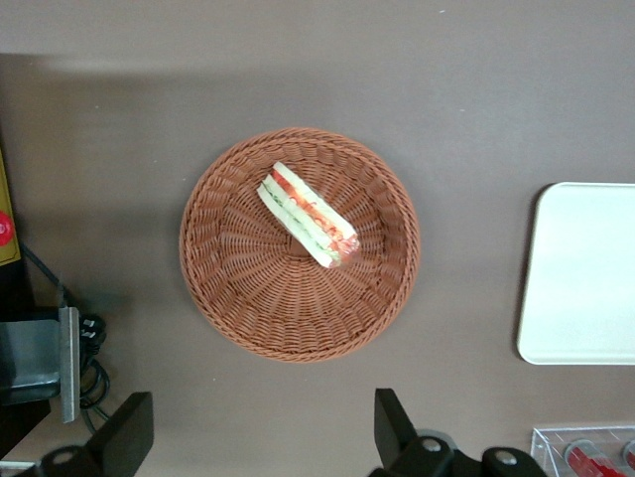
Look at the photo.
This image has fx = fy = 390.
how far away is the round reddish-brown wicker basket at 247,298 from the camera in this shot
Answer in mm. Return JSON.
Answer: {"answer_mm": 525}
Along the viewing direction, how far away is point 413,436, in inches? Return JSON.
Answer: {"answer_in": 4.5}
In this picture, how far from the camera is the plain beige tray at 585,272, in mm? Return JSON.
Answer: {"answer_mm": 544}
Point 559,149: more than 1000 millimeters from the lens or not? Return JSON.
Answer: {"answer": false}
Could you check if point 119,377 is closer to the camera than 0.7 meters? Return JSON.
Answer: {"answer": true}
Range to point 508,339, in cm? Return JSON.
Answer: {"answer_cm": 56.4}
